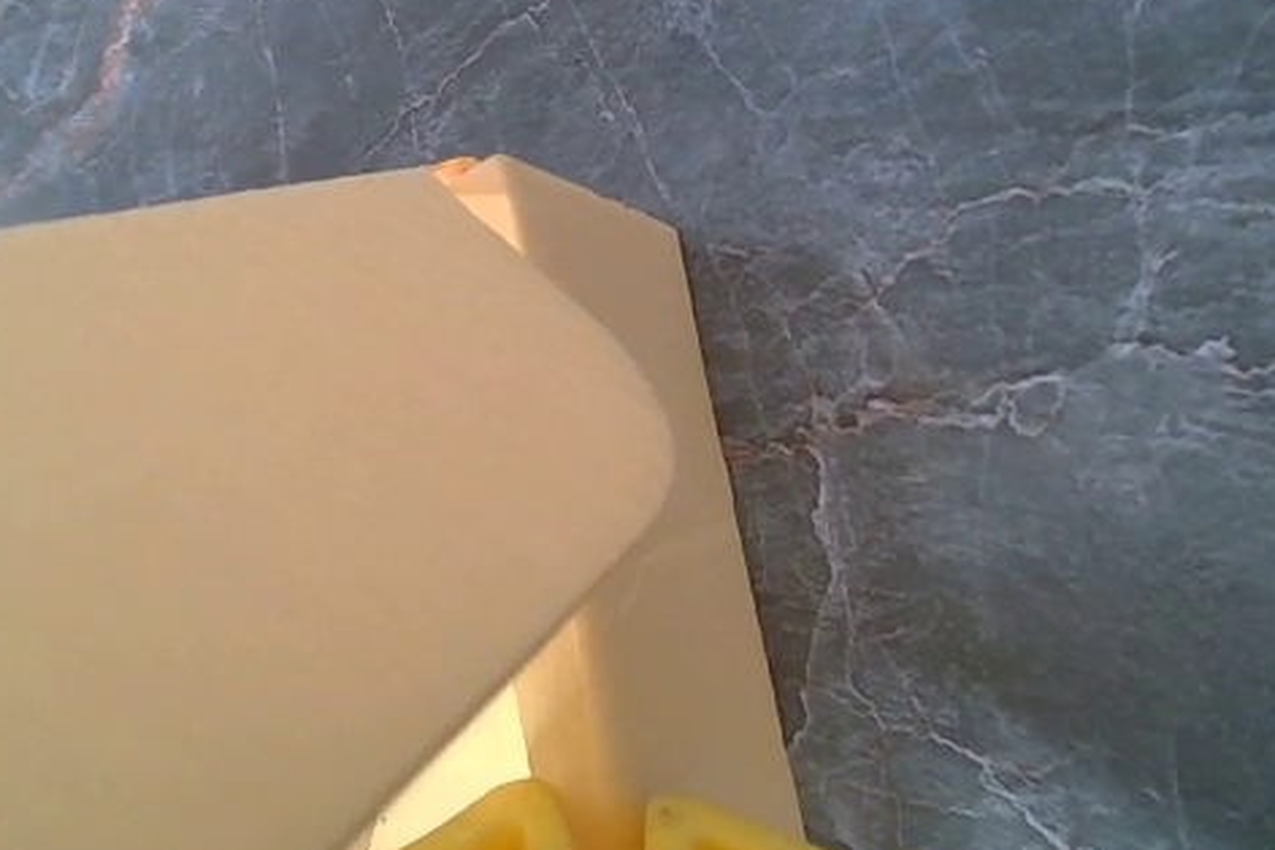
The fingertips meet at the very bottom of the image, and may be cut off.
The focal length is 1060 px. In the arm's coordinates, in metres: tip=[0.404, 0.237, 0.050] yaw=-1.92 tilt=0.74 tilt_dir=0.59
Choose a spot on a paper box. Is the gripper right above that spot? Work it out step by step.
Paper box: pixel (640, 621)
Going straight down, the gripper lands at: (775, 764)
Offset right in the image: about -0.006 m
Offset up in the image: about 0.018 m
Image right, in the arm's axes = (cos(yaw), sin(yaw)) = (cos(-1.92), sin(-1.92)) = (-0.342, -0.940)
Image up, in the arm's axes = (-sin(yaw), cos(yaw)) = (0.940, -0.342)
Move = offset right * image right + offset up * image up = -0.006 * (-0.342, -0.940) + 0.018 * (0.940, -0.342) = (0.019, -0.001) m
Target = tip + move = (0.404, 0.237) + (0.019, -0.001) = (0.423, 0.236) m
Distance to move = sqrt(0.019^2 + (-0.001)^2) = 0.019 m
Lined up (within 0.02 m)? 0.019 < 0.02, so yes
